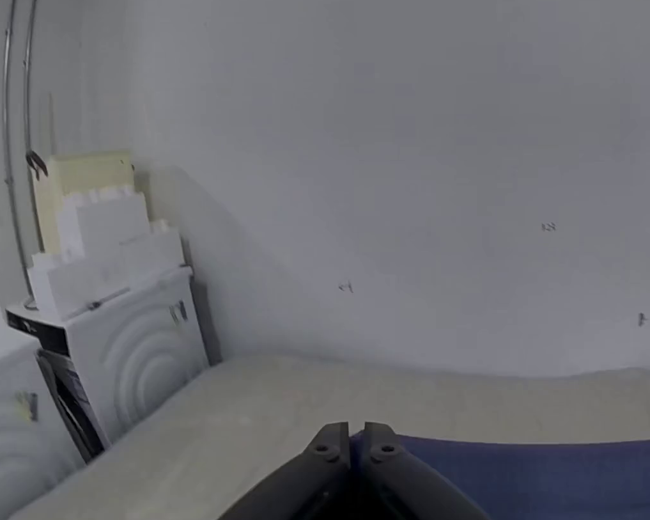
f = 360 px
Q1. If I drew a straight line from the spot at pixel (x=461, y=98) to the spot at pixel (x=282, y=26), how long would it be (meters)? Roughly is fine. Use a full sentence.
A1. The distance separating the spot at pixel (x=461, y=98) and the spot at pixel (x=282, y=26) is roughly 0.64 meters.

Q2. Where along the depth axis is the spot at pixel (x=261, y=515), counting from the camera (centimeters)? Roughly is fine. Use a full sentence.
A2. Relative to the camera, the spot at pixel (x=261, y=515) sits at a depth of 6 centimeters.

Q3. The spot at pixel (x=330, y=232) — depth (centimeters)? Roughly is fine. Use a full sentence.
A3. Seen from the camera, the spot at pixel (x=330, y=232) lies at a depth of 117 centimeters.

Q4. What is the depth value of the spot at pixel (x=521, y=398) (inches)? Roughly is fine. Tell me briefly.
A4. The spot at pixel (x=521, y=398) sits 34 inches from the camera.

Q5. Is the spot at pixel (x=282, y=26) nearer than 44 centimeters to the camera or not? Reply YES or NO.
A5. NO

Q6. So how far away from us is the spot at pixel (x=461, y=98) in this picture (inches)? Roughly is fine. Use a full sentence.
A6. The camera sees the spot at pixel (x=461, y=98) at a depth of 35 inches.

